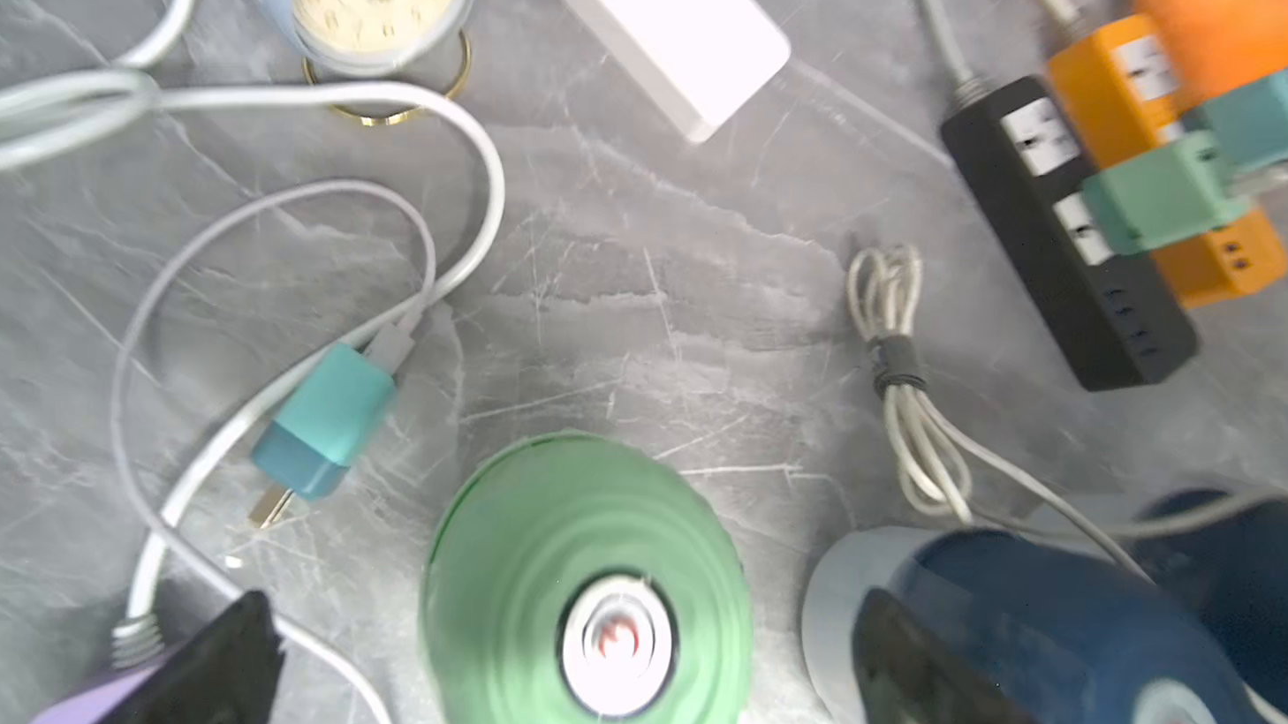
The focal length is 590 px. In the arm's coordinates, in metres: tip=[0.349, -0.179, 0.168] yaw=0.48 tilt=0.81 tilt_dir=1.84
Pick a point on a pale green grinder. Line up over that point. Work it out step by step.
Pale green grinder: at (587, 631)
Going straight down, the gripper lands at: (539, 584)
Offset right in the image ≈ 0.011 m
Offset up in the image ≈ -0.009 m
Image right, in the arm's axes = (cos(yaw), sin(yaw)) = (cos(0.48), sin(0.48)) = (0.887, 0.462)
Image up, in the arm's axes = (-sin(yaw), cos(yaw)) = (-0.462, 0.887)
Move = offset right * image right + offset up * image up = 0.011 * (0.887, 0.462) + (-0.009) * (-0.462, 0.887) = (0.014, -0.003) m
Target = tip + move = (0.349, -0.179) + (0.014, -0.003) = (0.363, -0.182) m
Length of the move = sqrt(0.014^2 + (-0.003)^2) = 0.014 m
Already lined up (within 0.02 m)? 0.014 < 0.02, so yes
